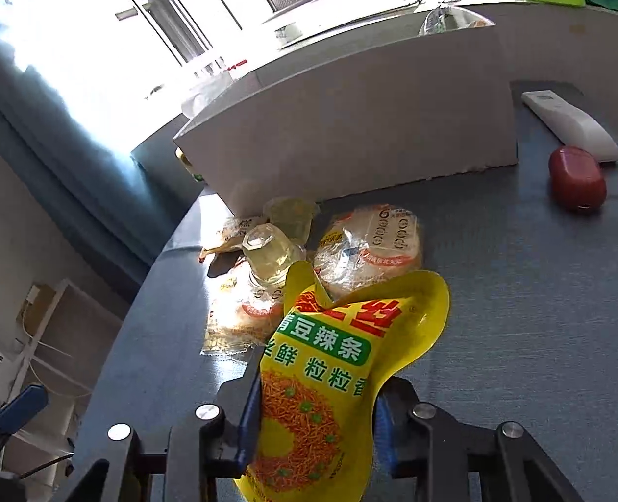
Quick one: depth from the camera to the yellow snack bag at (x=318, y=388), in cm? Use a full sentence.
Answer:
In this image, the depth of the yellow snack bag at (x=318, y=388) is roughly 8.5 cm.
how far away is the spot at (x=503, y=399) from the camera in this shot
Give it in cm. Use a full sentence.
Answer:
The depth of the spot at (x=503, y=399) is 11.0 cm.
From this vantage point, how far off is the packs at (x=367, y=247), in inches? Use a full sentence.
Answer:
The distance between the lens and the packs at (x=367, y=247) is 7.4 in.
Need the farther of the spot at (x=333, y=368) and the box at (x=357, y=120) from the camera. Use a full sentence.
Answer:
Out of the spot at (x=333, y=368) and the box at (x=357, y=120), the one further from the camera is the box at (x=357, y=120).
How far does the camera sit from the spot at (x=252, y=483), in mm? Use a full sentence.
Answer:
From the lens, the spot at (x=252, y=483) is about 81 mm away.
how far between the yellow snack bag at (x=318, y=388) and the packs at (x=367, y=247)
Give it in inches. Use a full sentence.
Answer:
The estimated distance from the packs at (x=367, y=247) to the yellow snack bag at (x=318, y=388) is 4.6 in.
